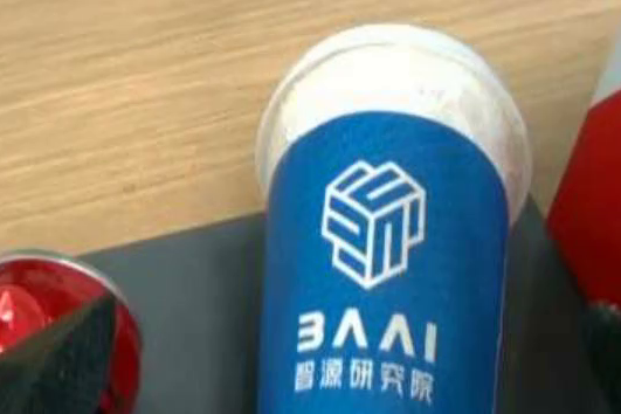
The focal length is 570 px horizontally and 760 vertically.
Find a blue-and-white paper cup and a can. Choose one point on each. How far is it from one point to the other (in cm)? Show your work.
Blue-and-white paper cup: at (397, 156), depth ≈ 15.1 cm
Can: at (29, 288), depth ≈ 16.3 cm
Gap across the image ≈ 10.7 cm
Depth gap = 16.3 - 15.1 = 1.2 cm
Distance = √(gap across the image² + depth gap²) = √(10.7² + 1.2²) = 10.8 cm
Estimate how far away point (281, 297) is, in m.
0.152
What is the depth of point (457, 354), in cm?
14.0
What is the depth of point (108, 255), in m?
0.242
